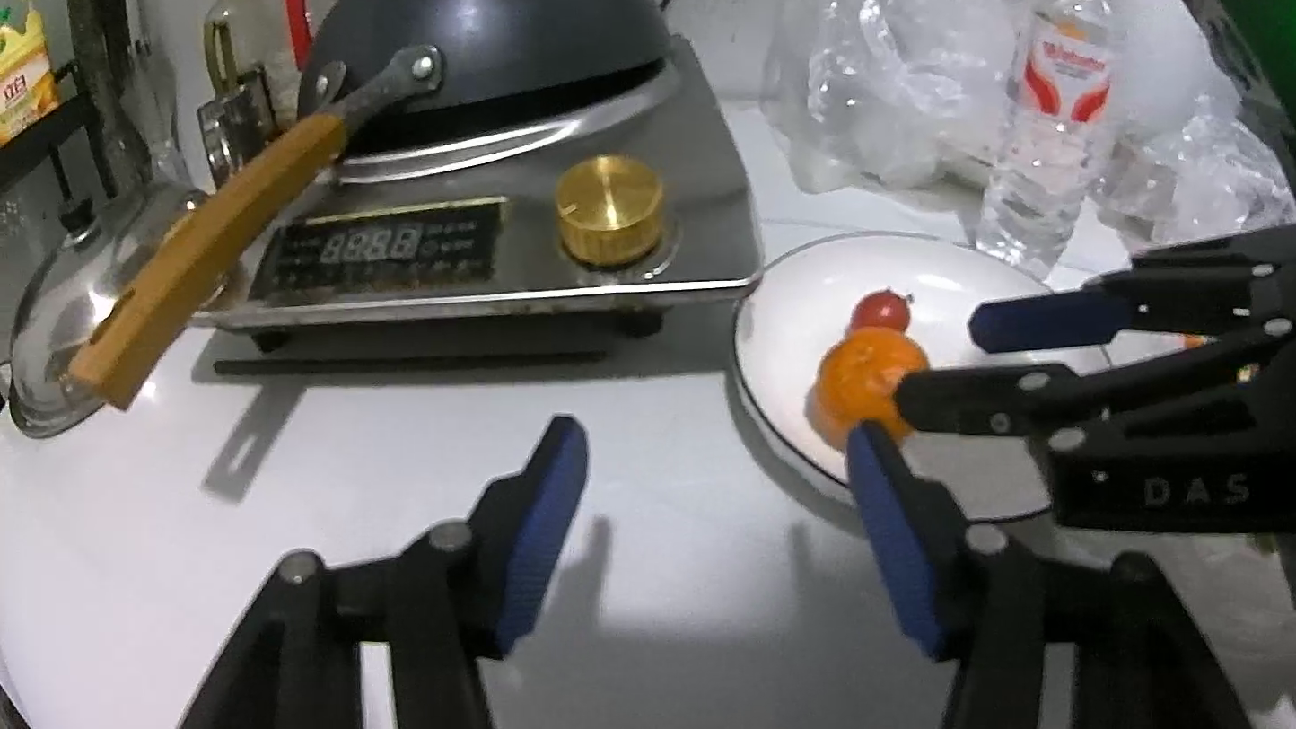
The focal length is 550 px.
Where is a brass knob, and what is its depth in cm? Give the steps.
Pixel: (608, 197)
Edge pixels: (557, 211), (662, 211)
Size in pixels = 662 - 557 = 105 px
Real size ≈ 3.7 cm
Depth = focal length * real size / size in pixels = 550 * 3.7 / 105 = 19.4 cm
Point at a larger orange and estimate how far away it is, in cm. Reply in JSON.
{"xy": [858, 379], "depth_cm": 18.6}
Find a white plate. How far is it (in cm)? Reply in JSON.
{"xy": [793, 318], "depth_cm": 25.6}
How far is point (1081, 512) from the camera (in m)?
0.077
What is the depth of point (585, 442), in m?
0.119
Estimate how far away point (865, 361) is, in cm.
18.8
